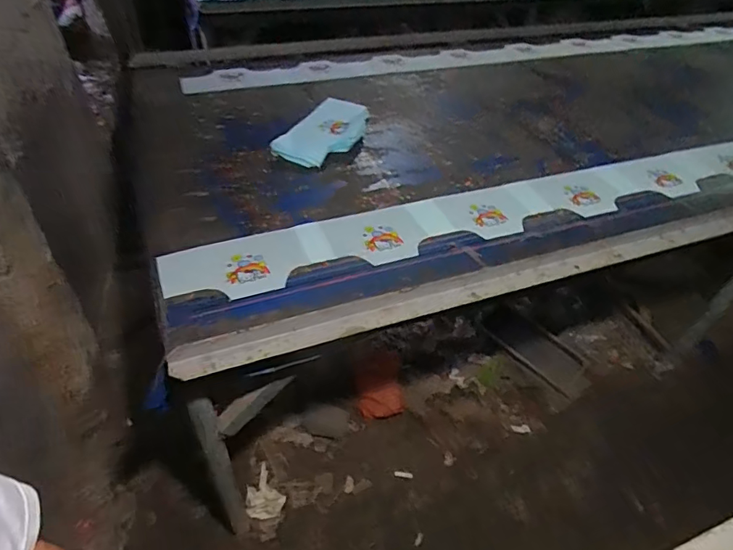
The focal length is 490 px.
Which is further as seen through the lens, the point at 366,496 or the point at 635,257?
the point at 366,496

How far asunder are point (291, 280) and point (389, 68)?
118.1 cm

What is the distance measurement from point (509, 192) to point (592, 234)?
8.22 inches

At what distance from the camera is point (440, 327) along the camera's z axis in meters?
2.002

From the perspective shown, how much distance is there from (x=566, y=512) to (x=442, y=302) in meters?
0.983

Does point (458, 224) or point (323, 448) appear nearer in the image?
point (458, 224)

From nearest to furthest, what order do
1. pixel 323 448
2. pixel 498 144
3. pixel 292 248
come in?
pixel 292 248, pixel 498 144, pixel 323 448

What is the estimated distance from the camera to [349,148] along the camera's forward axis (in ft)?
4.156

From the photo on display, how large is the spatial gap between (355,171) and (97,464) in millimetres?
1225

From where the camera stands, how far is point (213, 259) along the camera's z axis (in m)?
0.935

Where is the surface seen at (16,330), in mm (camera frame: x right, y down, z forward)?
(-876, 140, 1218)

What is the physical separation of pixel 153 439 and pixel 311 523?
631 mm

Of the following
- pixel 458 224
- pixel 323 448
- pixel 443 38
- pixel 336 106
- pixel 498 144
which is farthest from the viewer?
pixel 443 38

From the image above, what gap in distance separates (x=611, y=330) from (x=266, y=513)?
1.454 meters

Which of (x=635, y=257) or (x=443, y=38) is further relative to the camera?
(x=443, y=38)

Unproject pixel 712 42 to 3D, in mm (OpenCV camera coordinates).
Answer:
(1420, -952, 1996)

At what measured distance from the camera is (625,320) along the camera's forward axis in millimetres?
1949

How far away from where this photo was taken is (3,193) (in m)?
1.180

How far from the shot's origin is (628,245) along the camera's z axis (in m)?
1.024

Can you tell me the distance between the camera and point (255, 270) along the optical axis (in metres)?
0.927

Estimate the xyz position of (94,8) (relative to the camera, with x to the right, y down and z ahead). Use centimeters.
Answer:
(-120.2, -117.5, 214.9)

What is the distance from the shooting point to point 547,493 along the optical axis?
1495 millimetres

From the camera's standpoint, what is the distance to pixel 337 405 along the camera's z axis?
170.2 cm
